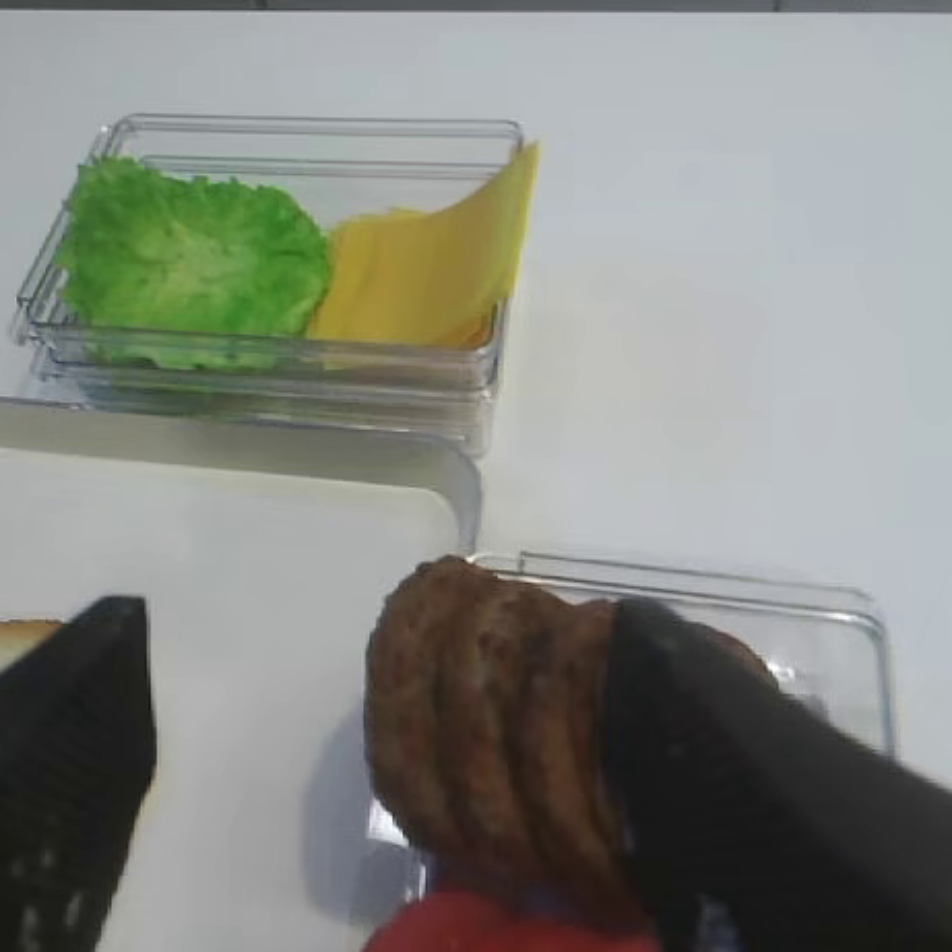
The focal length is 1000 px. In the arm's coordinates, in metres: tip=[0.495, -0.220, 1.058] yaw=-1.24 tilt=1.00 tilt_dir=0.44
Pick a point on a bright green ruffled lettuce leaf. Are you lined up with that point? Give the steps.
Bright green ruffled lettuce leaf: pixel (162, 252)
Where the gripper would land if it went straight down: (488, 947)
Gap right in the image ~ -0.126 m
Gap up in the image ~ 0.284 m
Image right, in the arm's axes = (cos(yaw), sin(yaw)) = (cos(-1.24), sin(-1.24)) = (0.325, -0.946)
Image up, in the arm's axes = (-sin(yaw), cos(yaw)) = (0.946, 0.325)
Move = gap right * image right + gap up * image up = -0.126 * (0.325, -0.946) + 0.284 * (0.946, 0.325) = (0.228, 0.211) m
Goal = tip + move = (0.495, -0.220) + (0.228, 0.211) = (0.723, -0.009) m
Length of the move = sqrt(0.228**2 + 0.211**2) = 0.311 m
Lined up (within 0.02 m)? 0.311 >= 0.02, so no
